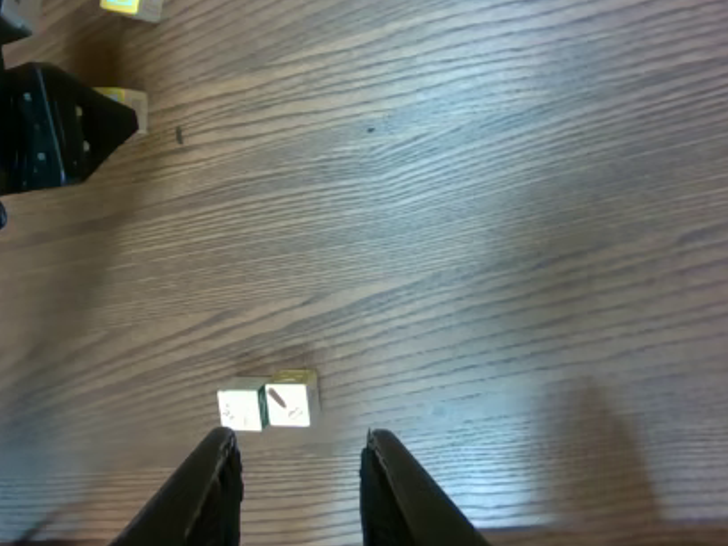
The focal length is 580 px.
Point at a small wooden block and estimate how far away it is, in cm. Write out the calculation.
Position in the image: (241, 395)
Edges: (242, 377), (242, 429)
Apparent span = 429 - 377 = 52 px
Physical span ≈ 3.6 cm
Depth = focal length × physical span / apparent span = 580 × 3.6 / 52 = 40.2 cm
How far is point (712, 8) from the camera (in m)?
0.31
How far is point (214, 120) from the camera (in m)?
0.41
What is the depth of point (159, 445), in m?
0.47
